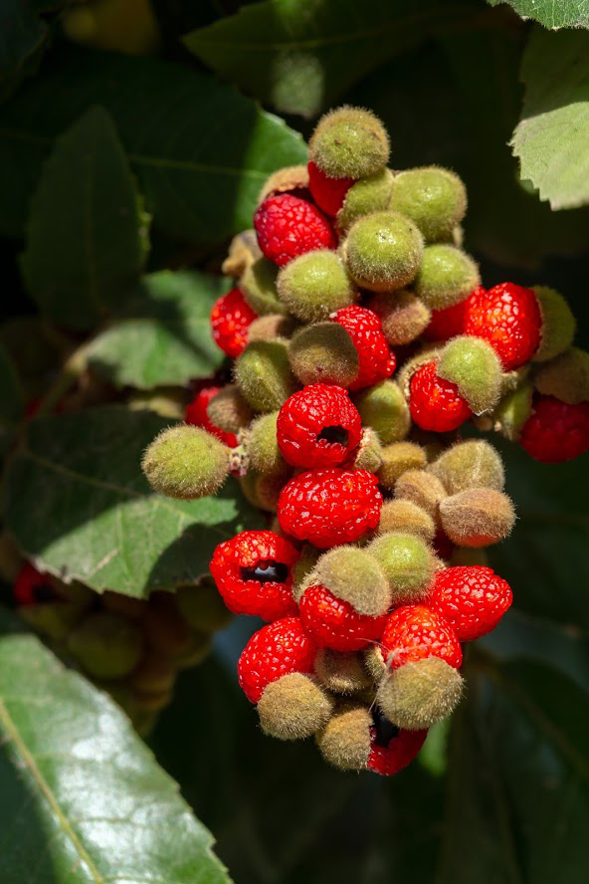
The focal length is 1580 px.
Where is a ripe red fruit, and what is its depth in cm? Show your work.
Location: (329, 506)
Endpoints: (278, 514), (381, 499)
Span in the image = sqrt((381 - 278)^2 + (514 - 499)^2) = 104 px
Actual span ≈ 1.4 cm
Distance = focal length * actual span / span in the image = 1580 * 1.4 / 104 = 21.3 cm
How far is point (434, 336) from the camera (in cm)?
24.1
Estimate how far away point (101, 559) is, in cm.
26.2
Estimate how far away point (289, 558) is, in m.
0.226
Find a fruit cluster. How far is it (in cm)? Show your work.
Location: (122, 635)
Endpoints: (13, 599), (204, 657)
Span in the image = sqrt((204 - 13)^2 + (657 - 599)^2) = 200 px
Actual span ≈ 3.5 cm
Distance = focal length * actual span / span in the image = 1580 * 3.5 / 200 = 27.6 cm
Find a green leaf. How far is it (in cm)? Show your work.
Location: (84, 226)
Endpoints: (76, 328), (96, 107)
Span in the image = sqrt((96 - 76)^2 + (328 - 107)^2) = 222 px
Actual span ≈ 4.1 cm
Distance = focal length * actual span / span in the image = 1580 * 4.1 / 222 = 29.2 cm
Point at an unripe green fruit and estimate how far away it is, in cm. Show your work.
Location: (186, 463)
Endpoints: (141, 462), (229, 463)
Span in the image = sqrt((229 - 141)^2 + (463 - 462)^2) = 88 px
Actual span ≈ 1.2 cm
Distance = focal length * actual span / span in the image = 1580 * 1.2 / 88 = 21.5 cm
